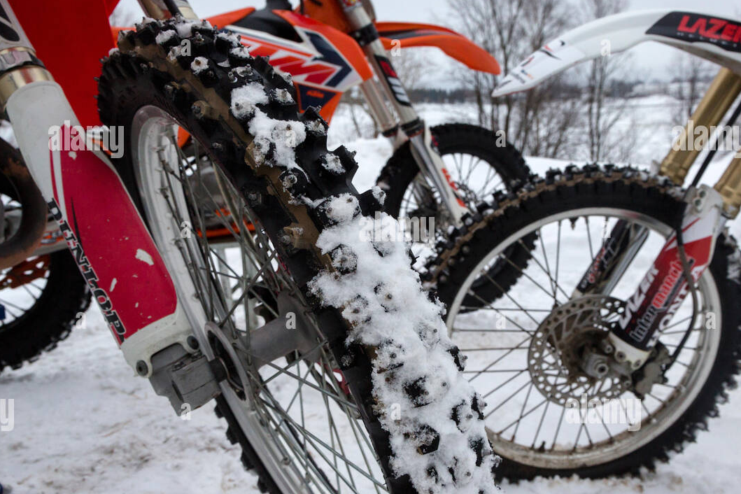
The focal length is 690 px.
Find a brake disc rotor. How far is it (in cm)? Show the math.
Location: (570, 347)
Edges: (558, 404), (590, 295)
Size in the image = √((590 - 558)² + (404 - 295)²) = 114 px
Real size ≈ 20.7 cm
Depth = focal length · real size / size in the image = 690 · 20.7 / 114 = 125.3 cm
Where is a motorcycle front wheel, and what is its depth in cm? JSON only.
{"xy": [299, 285], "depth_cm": 72.6}
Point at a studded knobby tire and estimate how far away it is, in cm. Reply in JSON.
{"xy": [266, 201], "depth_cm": 73.2}
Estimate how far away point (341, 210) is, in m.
0.714
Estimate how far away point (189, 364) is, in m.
0.851
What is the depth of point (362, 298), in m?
0.702
